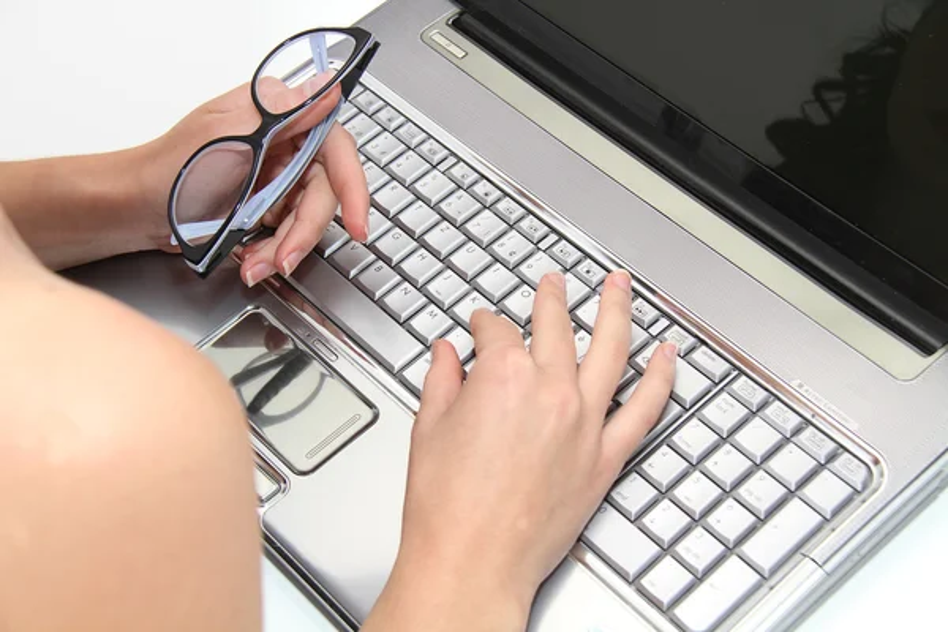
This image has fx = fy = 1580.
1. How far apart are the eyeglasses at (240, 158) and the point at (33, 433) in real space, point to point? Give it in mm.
324 mm
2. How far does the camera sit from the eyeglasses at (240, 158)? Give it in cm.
75.2 cm
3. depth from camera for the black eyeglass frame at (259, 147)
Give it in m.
0.728 m
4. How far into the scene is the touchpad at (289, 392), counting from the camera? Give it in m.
0.722 m
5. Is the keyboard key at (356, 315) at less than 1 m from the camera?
yes
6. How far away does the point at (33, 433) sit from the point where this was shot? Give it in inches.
17.6 in
